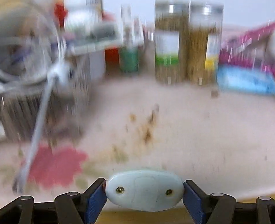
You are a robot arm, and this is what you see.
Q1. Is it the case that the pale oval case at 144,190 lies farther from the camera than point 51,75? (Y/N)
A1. N

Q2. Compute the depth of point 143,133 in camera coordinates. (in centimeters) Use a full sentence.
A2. The distance from the camera to point 143,133 is 27.8 centimeters.

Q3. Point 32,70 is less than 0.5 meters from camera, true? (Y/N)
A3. Y

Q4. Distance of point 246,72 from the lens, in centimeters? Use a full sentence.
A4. From the lens, point 246,72 is about 38.2 centimeters away.

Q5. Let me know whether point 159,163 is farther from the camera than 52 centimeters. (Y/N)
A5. N

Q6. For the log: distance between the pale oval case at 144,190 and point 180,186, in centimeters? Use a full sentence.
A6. Measured point to point, the pale oval case at 144,190 and point 180,186 are 2.3 centimeters apart.

